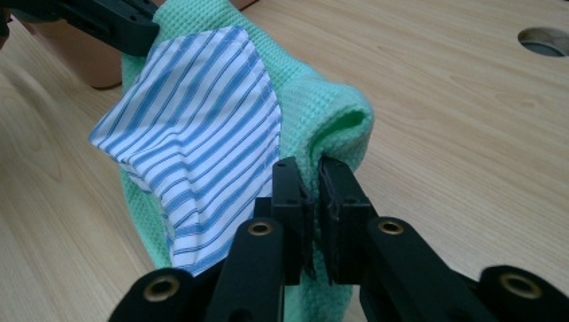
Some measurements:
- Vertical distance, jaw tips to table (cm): 8.5
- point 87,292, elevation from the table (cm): 0.0
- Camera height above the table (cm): 18.1
